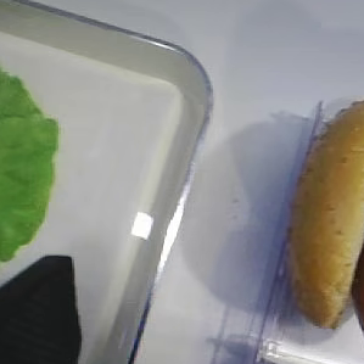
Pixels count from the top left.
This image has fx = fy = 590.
distance camera the surface at (200,186)
[centimetres] Number only. 29.8
What's the distance from my viewpoint to the surface at (72,303)? [centimetres] Number only. 12.0
How far away does the surface at (99,245) sit from the point where this was shot? [centimetres] Number only. 29.0
From where this photo was taken, how far away is the surface at (116,162)? [centimetres] Number only. 29.8
What depth does the camera see the surface at (241,76) at? [centimetres] Number only. 30.9
